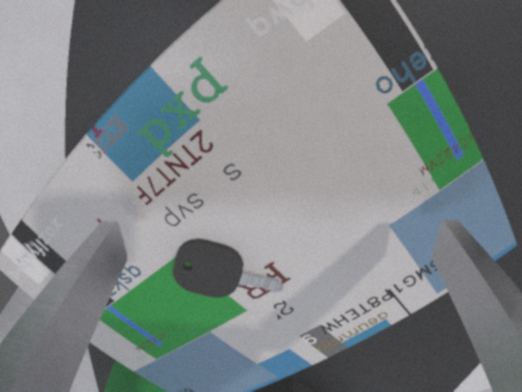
- Need the vertical delta between the gripper's pointing axis and the key in end-effector coordinates.
[A] up 1 inch
[B] down 1 inch
- B
- how far is the box at (272,179) away from the gripper tips
[A] 1 inch
[B] 2 inches
[C] 4 inches
- A
- what's the side-to-side gap from the fingers to the key
[A] right 1 inch
[B] left 1 inch
- B
- Along the gripper's pointing direction, would the key lie beyond a 1.4 inches advance?
[A] Yes
[B] No
- B
- In this wrist-cam shot, is the spot at pixel (206,274) on the left or the right side of the fingers?
[A] right
[B] left
- B
- In the end effector's frame, where vertically is the spot at pixel (206,274) compared with the gripper's line of pointing?
[A] up 1 inch
[B] down 1 inch
- B
